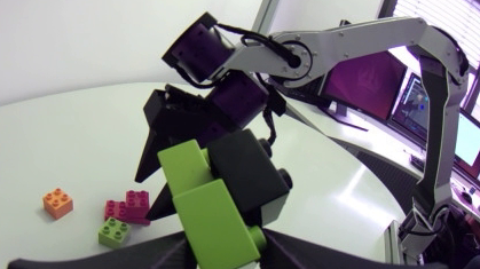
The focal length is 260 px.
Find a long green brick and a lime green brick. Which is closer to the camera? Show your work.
Long green brick: pixel (182, 159), depth ~ 12.0 cm
Lime green brick: pixel (222, 242), depth ~ 8.5 cm
Compare the depths: 8.5 < 12.0
Answer: lime green brick
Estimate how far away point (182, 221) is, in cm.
9.0
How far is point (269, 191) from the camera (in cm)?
9.6
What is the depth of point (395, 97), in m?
1.440
